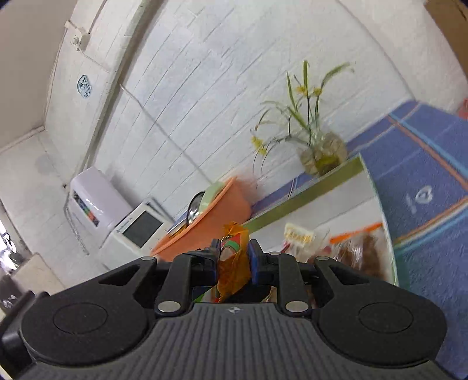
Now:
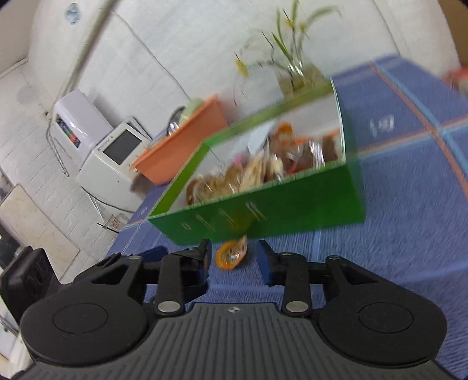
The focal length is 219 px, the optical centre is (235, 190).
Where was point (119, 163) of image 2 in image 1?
[140, 245]
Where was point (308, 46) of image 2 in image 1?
[324, 111]
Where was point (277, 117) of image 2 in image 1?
[305, 206]
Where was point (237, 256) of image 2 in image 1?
hidden
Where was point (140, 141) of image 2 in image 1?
[161, 223]
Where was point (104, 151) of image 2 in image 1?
[123, 233]
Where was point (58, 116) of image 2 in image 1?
[74, 192]
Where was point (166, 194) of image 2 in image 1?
hidden
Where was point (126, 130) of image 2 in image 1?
[145, 211]
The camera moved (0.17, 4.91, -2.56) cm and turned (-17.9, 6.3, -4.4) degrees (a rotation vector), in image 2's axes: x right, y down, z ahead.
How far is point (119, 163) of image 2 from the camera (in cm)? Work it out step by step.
Same point in image 1: (140, 245)
Lens distortion: too large to triangulate
Estimated depth ≈ 74.3 cm
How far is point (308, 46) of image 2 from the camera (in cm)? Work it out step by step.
Same point in image 1: (324, 111)
Lens distortion: too large to triangulate
Estimated depth ≈ 45.8 cm
